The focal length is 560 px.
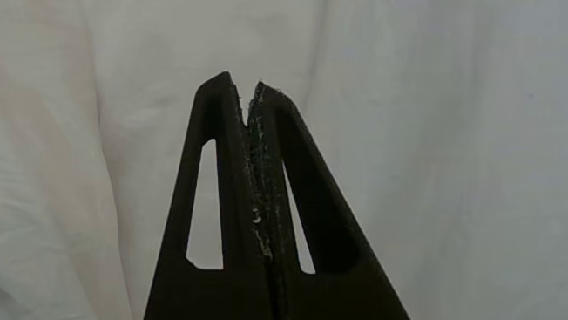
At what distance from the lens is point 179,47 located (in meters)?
0.310

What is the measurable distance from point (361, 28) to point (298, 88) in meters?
0.046

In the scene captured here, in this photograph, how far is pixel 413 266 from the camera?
294 mm

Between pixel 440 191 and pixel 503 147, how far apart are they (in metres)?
0.037

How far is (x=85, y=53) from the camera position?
0.309 m

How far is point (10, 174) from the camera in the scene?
0.230m

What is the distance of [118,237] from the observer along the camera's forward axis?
0.300m

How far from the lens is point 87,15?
30.9 centimetres

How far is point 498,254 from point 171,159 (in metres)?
0.176

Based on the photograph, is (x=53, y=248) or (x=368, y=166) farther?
(x=368, y=166)

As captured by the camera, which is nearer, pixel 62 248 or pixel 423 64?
pixel 62 248

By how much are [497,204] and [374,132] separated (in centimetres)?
6.8

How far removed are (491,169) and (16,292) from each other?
0.230 meters

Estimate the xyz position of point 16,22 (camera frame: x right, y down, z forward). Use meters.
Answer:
(-0.142, -0.073, 0.280)

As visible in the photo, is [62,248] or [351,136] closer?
[62,248]

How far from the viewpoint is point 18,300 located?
0.227 m

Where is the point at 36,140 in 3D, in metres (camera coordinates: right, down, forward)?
(-0.117, -0.009, 0.252)

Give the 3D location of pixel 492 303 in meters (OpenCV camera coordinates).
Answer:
(0.098, 0.068, 0.289)

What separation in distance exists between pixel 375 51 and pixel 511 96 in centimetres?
7.0

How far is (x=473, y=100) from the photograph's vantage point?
0.970 feet

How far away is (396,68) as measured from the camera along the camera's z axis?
30.0 centimetres
